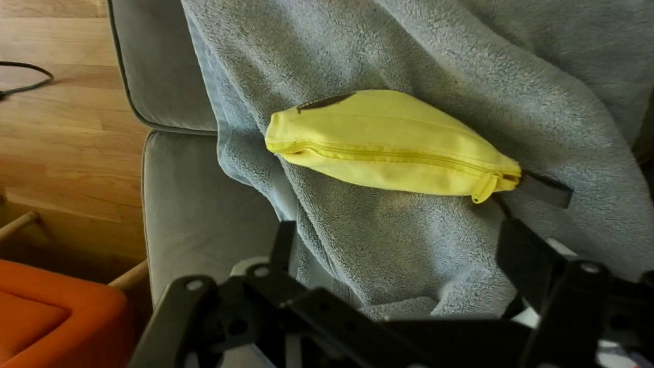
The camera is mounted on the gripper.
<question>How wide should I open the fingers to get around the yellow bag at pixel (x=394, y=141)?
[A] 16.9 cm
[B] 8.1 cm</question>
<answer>B</answer>
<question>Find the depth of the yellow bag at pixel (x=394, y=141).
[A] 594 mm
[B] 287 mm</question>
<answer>B</answer>
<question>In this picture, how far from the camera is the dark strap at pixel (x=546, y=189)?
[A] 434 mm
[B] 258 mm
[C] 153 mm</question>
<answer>B</answer>
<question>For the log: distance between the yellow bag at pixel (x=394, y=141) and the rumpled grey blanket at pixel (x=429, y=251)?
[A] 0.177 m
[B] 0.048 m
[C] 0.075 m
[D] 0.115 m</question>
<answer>D</answer>
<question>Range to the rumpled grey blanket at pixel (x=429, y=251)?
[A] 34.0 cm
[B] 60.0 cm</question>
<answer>A</answer>
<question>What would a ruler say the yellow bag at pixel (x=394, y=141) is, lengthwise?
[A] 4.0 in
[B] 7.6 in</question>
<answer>B</answer>
